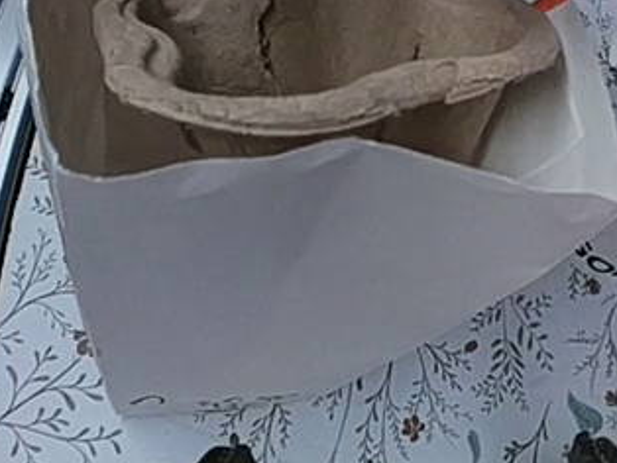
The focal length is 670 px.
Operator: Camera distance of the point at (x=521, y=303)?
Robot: I'd estimate 40.9 centimeters.
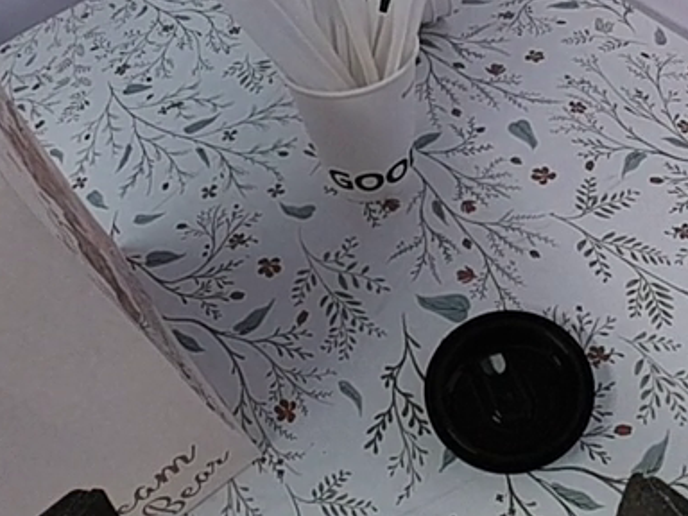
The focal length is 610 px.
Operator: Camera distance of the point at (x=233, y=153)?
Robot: I'd estimate 48.0 centimeters.
